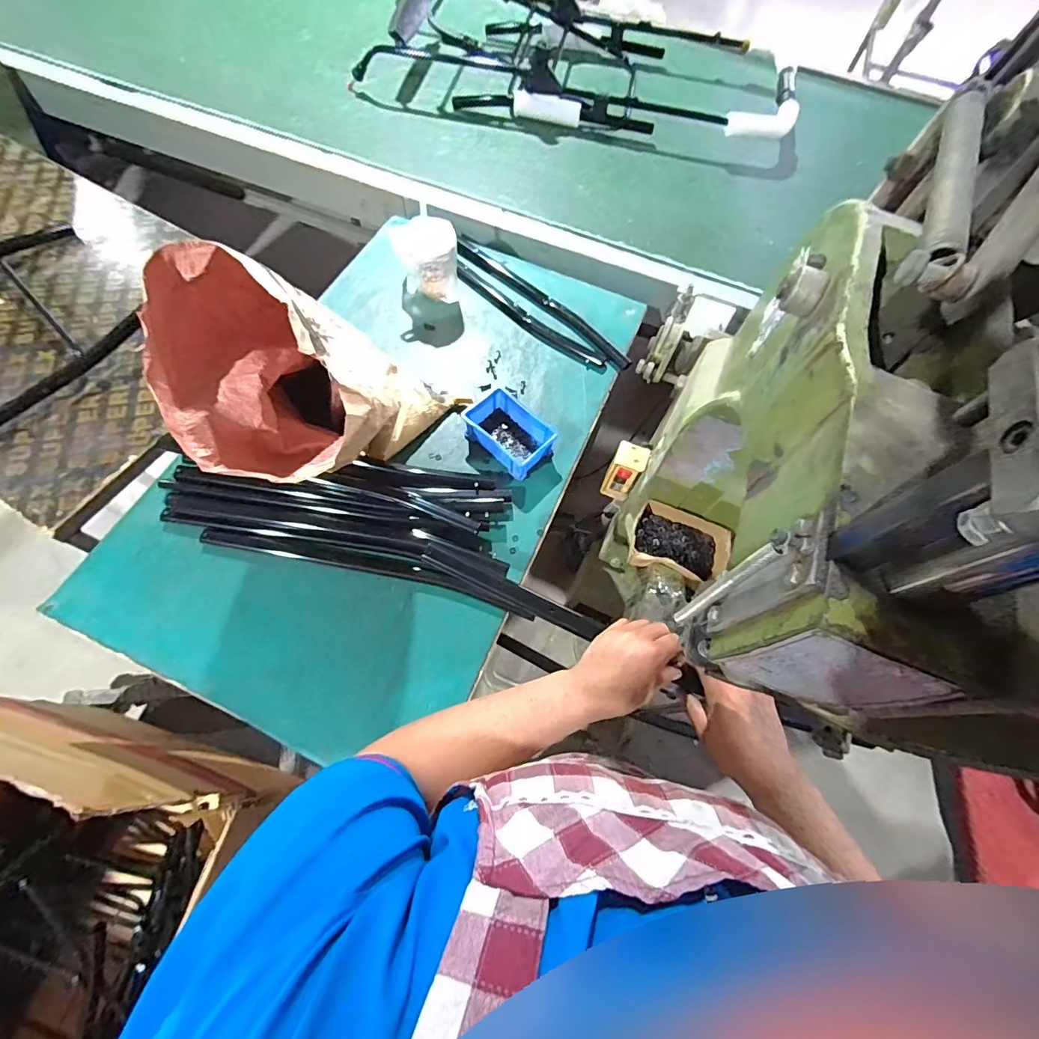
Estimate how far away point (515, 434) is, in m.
0.79
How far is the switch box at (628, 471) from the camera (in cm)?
79.5
